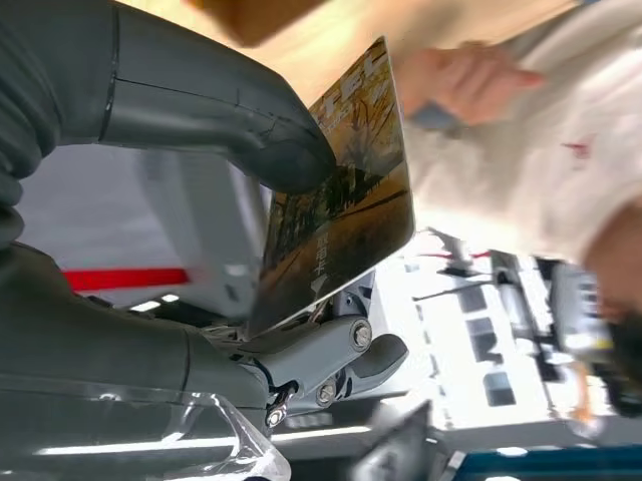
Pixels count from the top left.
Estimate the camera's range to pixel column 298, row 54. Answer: around 47.7 cm
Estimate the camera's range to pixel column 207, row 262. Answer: around 108.3 cm
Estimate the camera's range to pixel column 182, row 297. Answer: around 113.8 cm
